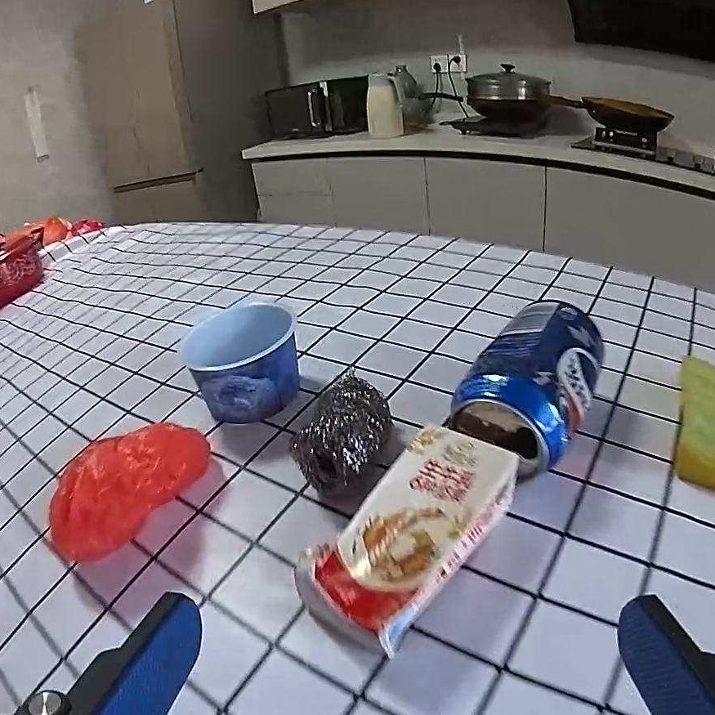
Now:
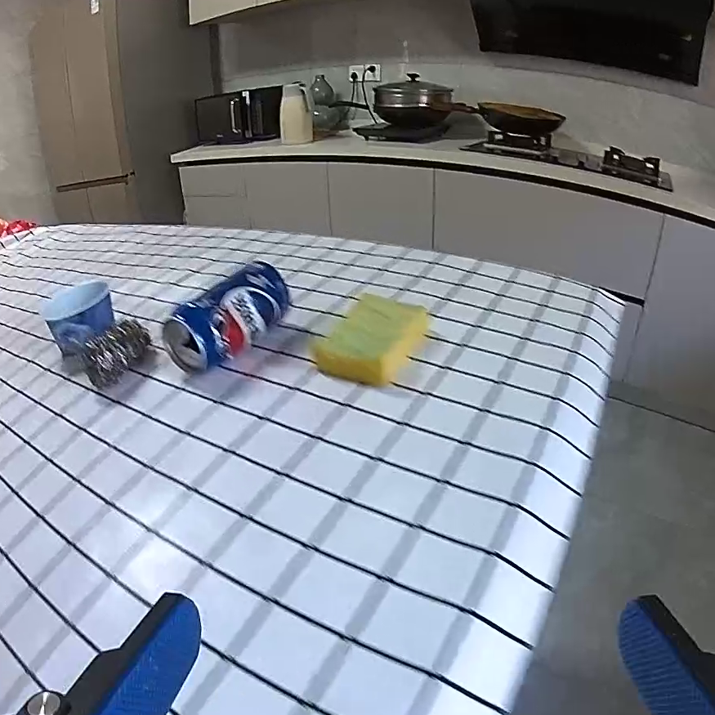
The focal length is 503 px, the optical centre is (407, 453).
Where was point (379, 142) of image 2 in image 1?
[477, 137]
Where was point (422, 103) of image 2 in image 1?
[521, 96]
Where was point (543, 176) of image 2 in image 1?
[660, 178]
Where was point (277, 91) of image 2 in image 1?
[361, 81]
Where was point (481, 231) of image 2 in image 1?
[597, 236]
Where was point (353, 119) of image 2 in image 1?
[438, 112]
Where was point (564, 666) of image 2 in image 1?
hidden
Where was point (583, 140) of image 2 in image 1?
[687, 139]
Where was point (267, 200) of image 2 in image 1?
[355, 199]
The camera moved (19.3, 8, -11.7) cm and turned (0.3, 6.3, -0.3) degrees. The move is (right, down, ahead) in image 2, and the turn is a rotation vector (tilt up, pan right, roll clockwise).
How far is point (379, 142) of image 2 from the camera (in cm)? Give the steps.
In image 1: (477, 137)
Lens distortion: too large to triangulate
Estimated depth: about 161.2 cm
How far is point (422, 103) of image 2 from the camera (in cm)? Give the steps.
In image 1: (521, 96)
Lens distortion: too large to triangulate
Estimated depth: about 154.7 cm
